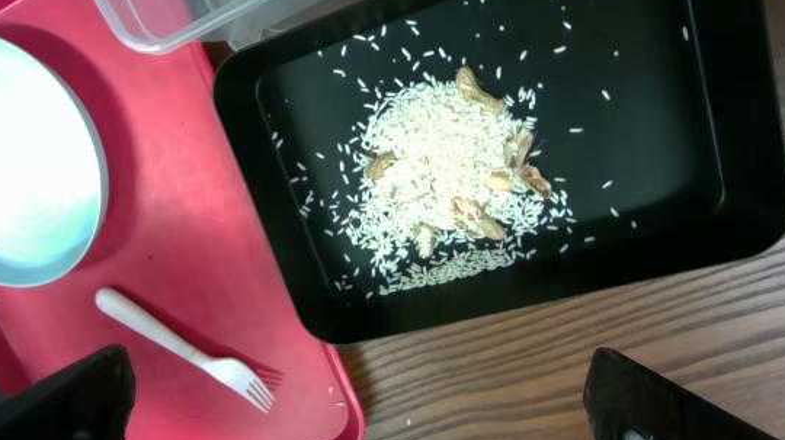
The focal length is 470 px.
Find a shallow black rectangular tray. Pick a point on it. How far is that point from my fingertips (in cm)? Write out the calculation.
Where the fingertips would meet: pixel (357, 369), depth ≈ 9.5 cm
Shallow black rectangular tray: pixel (681, 140), depth ≈ 26.2 cm
Ahead = object depth − fingertip depth = 26.2 − 9.5 = 16.7 cm
Right of the fingertips ≈ 18.1 cm
Down from the fingertips ≈ -6.7 cm
Distance = √(ahead² + right² + down²) = √(16.7² + 18.1² + (-6.7)²) = 25.5 cm
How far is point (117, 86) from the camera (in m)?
0.32
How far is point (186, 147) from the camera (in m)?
0.32
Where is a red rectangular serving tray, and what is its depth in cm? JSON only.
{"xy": [180, 253], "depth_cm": 34.2}
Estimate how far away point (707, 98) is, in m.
0.25
